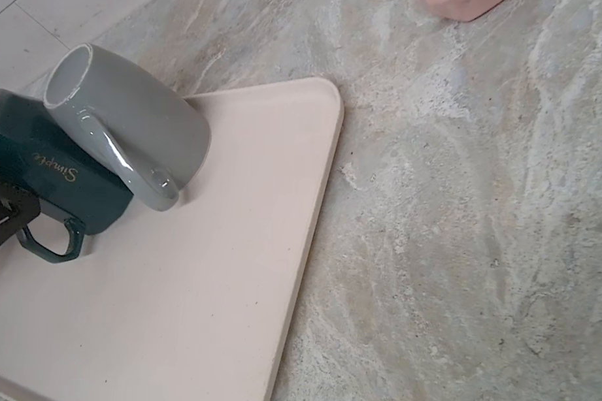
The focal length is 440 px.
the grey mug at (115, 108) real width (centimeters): 7
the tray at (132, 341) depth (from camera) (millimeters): 336
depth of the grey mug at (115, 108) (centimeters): 31
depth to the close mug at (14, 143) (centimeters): 32
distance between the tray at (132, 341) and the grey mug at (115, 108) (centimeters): 16
